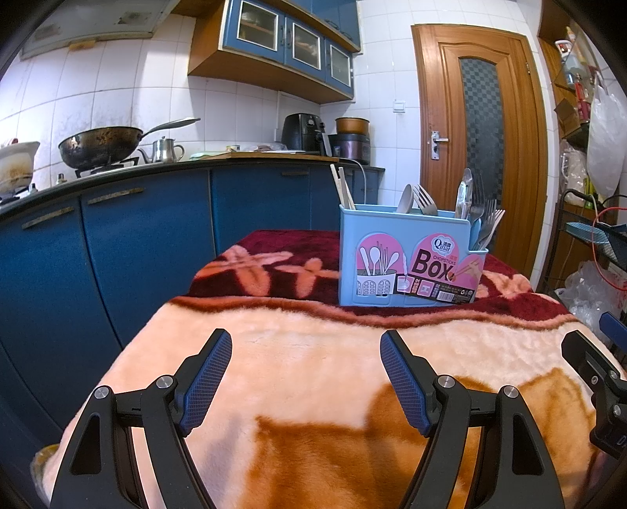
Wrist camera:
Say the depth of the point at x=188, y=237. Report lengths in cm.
62.3 centimetres
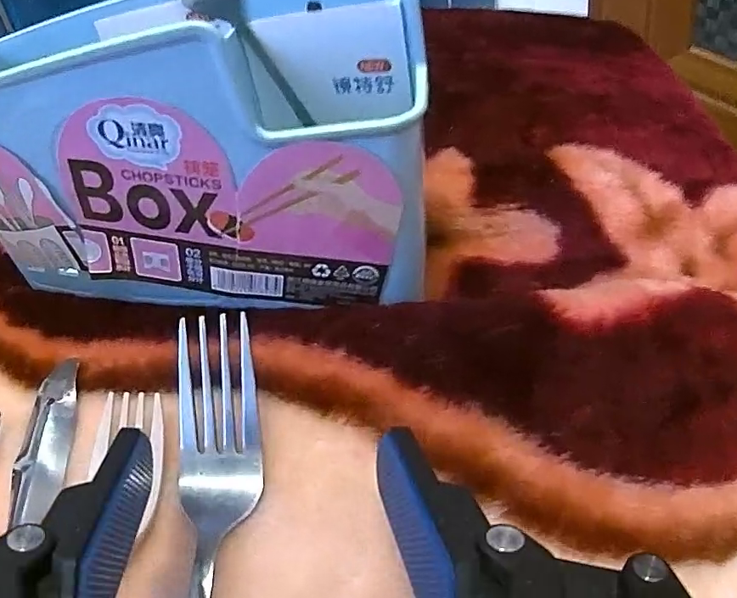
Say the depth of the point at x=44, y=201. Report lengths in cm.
15.9 centimetres
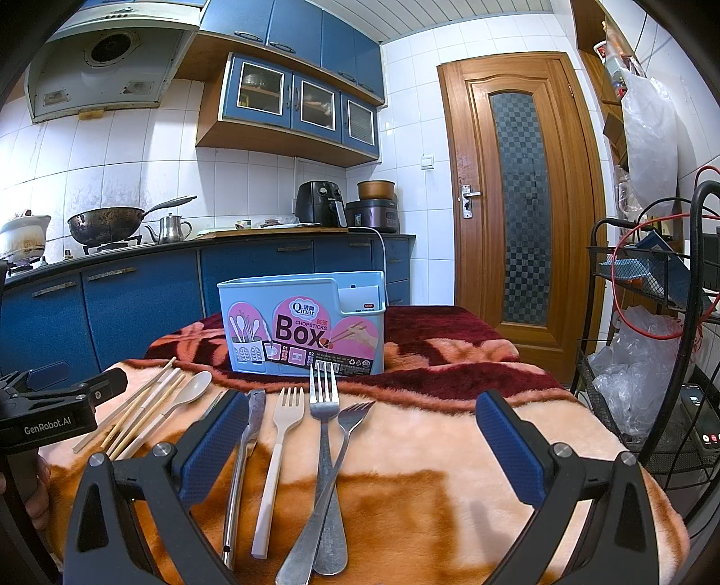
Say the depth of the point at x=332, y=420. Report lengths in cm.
21.0 centimetres
